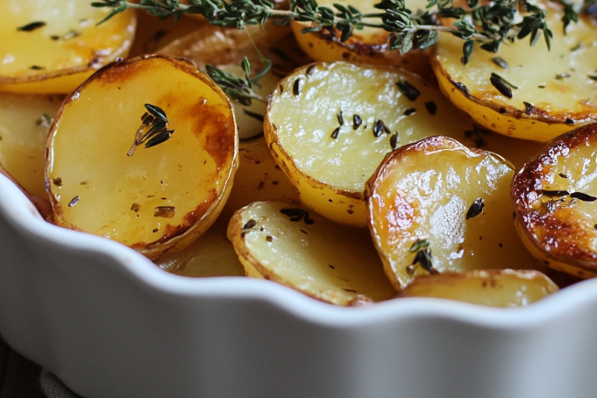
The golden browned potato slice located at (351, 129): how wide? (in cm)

3.8 cm

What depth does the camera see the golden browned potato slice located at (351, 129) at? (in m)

0.345 m

